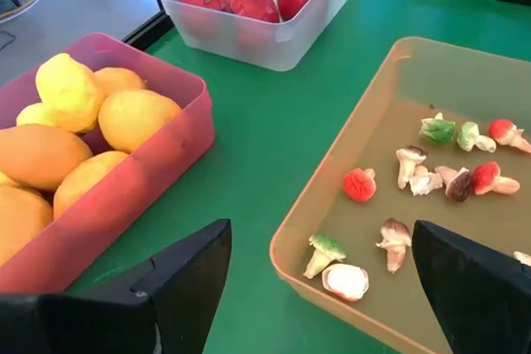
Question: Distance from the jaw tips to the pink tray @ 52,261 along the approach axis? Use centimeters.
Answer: 10.4 cm.

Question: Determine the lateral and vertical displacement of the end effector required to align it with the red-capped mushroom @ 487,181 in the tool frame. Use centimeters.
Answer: Shift 15.7 cm to the right and 3.5 cm down.

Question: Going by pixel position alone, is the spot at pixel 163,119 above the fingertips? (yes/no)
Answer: Yes.

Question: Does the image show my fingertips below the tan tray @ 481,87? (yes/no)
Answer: Yes.

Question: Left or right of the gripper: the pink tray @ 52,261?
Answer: That's left.

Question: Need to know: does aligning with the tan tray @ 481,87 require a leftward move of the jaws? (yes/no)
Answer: no

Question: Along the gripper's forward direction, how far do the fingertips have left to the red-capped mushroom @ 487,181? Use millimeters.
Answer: Roughly 151 mm ahead of the tips.

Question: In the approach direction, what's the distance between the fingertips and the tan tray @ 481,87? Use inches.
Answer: Around 8.3 in forward.

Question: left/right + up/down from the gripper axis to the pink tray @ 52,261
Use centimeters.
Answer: Aligning the claw with the pink tray @ 52,261 in the end effector's frame takes 18.3 cm to the left and 8.1 cm down.

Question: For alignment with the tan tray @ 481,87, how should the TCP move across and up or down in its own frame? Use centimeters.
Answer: Aligning the claw with the tan tray @ 481,87 in the gripper's own frame takes 17.2 cm to the right and 3.6 cm up.

